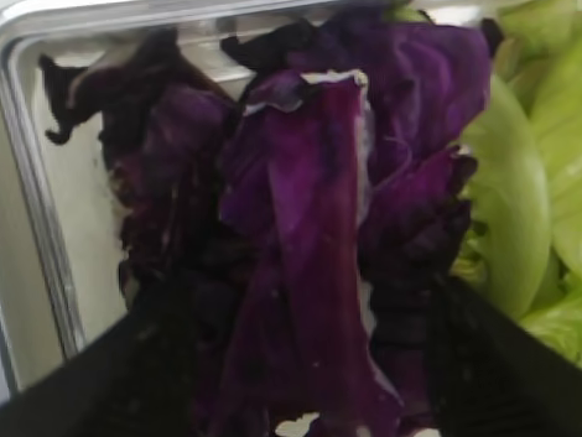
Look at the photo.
Operator: Give me the range from the camera to point 99,202. No need to be exact.
Robot: approx. 18cm
Operator: Give me the range from the camera to point 276,419. No need to be exact.
Robot: approx. 16cm
Operator: Give me the range from the camera to point 373,142. No need to be exact.
Robot: approx. 14cm
Operator: Give me the range from the camera to point 578,116. No need to be exact.
Robot: approx. 14cm
Operator: Give me the range from the camera to point 79,71. No need to be exact.
Robot: approx. 14cm
